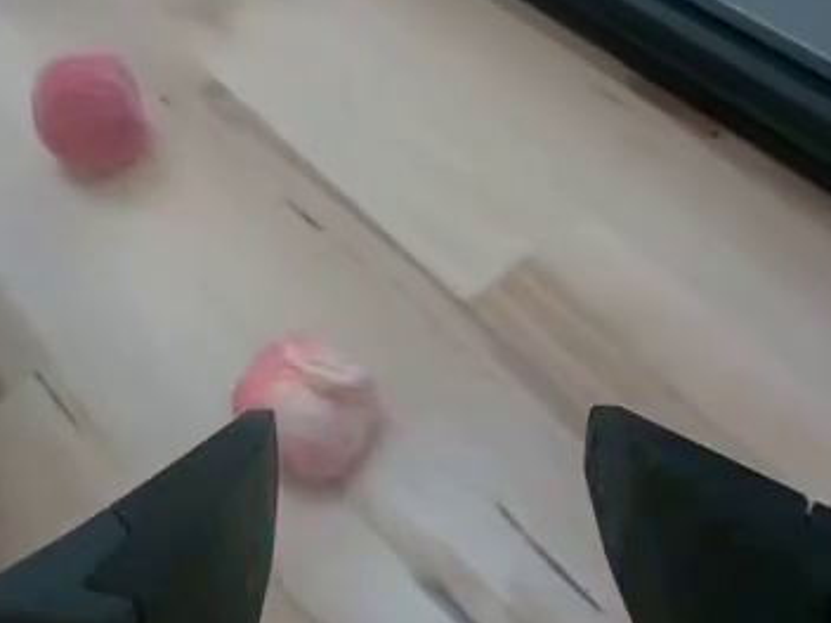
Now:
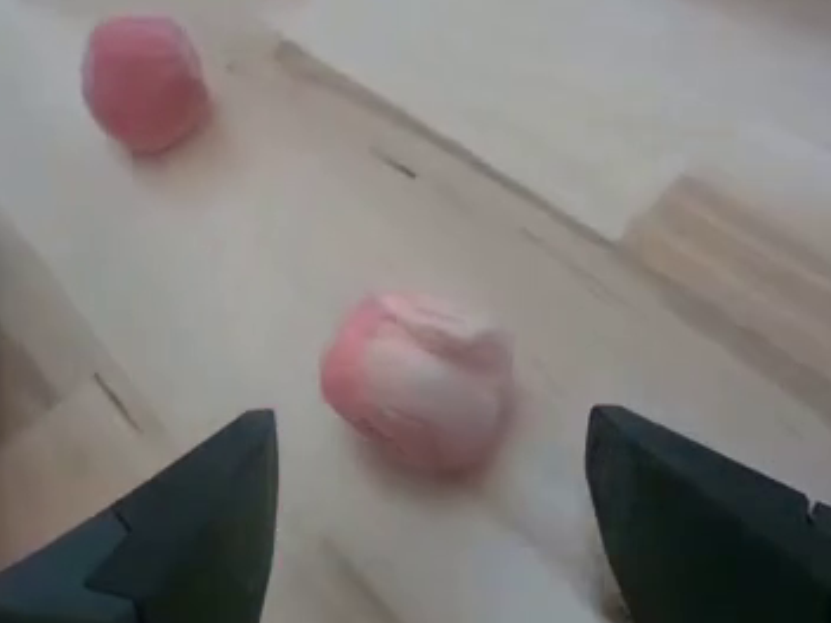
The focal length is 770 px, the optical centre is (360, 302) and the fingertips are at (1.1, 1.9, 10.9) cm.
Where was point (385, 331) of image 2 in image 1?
[284, 375]
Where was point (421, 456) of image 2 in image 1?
[304, 469]
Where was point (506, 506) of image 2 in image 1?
[367, 508]
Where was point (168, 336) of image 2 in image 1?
[104, 348]
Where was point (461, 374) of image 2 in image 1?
[338, 409]
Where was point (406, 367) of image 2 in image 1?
[297, 403]
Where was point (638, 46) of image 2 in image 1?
[507, 136]
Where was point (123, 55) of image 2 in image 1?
[74, 92]
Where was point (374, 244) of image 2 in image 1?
[280, 284]
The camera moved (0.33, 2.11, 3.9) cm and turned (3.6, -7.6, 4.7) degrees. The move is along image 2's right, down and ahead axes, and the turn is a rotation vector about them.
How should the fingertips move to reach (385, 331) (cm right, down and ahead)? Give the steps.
In image 1: (284, 375)
Lens distortion: small
Without the rotation = (284, 375) rotated by (-3.6, 7.6, -4.7) degrees = (394, 426)
Parallax in y = 426 - 331 = 95 px
Pixels from centre = 426 - 302 = 124 px
Depth = (focal length * move down - pixels from centre * move ahead) / parallax = (770 * 2.11 - 124 * 3.9) / 95 = (1624.7 - 483.6) / 95 = 1141.1 / 95 = 12.0 cm
Right of the camera = (x - centre x) * depth / focal length = (385 - 360) * 12.0 / 770 = 0.4 cm
Down from the camera = (y - centre y) * depth / focal length = (331 - 302) * 12.0 / 770 = 0.5 cm
From the fingertips = (right, down, depth) - fingertips = (0.4, 0.5, 12.0) - (1.1, 1.9, 10.9) = (-0.7, -1.4, 1.1) cm
Would closing now pinch that exact spot? no
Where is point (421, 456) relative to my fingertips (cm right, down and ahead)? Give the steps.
In image 1: (304, 469)
Lens distortion: small
Without the rotation = (304, 469) rotated by (-3.6, 7.6, -4.7) degrees = (422, 520)
Parallax in y = 520 - 456 = 64 px
Pixels from centre = 520 - 302 = 218 px
Depth = (focal length * move down - pixels from centre * move ahead) / parallax = (770 * 2.11 - 218 * 3.9) / 64 = (1624.7 - 850.2) / 64 = 774.5 / 64 = 12.1 cm
Right of the camera = (x - centre x) * depth / focal length = (421 - 360) * 12.1 / 770 = 1.0 cm
Down from the camera = (y - centre y) * depth / focal length = (456 - 302) * 12.1 / 770 = 2.4 cm
From the fingertips = (right, down, depth) - fingertips = (1.0, 2.4, 12.1) - (1.1, 1.9, 10.9) = (-0.1, 0.5, 1.2) cm
Would closing now pinch that exact spot? maybe
